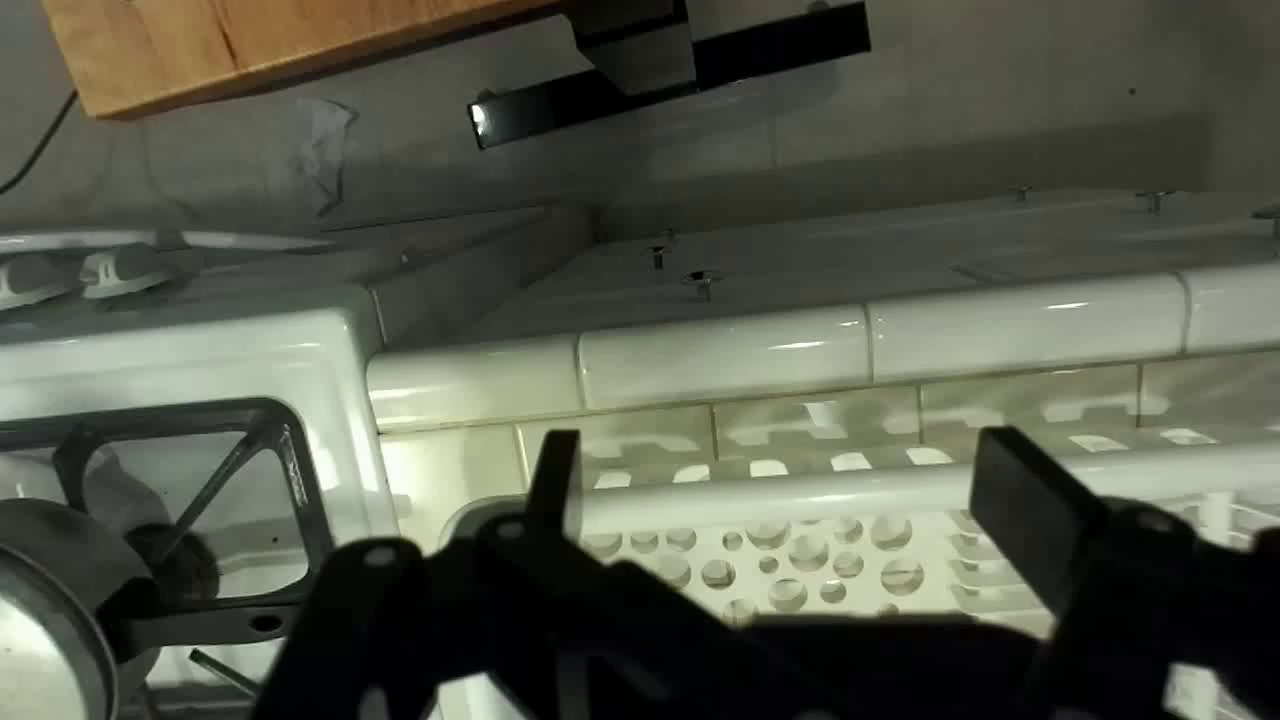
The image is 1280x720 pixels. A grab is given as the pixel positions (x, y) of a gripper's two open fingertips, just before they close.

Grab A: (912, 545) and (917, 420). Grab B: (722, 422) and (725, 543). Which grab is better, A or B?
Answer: B

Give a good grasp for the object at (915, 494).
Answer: [[699, 543], [799, 417]]

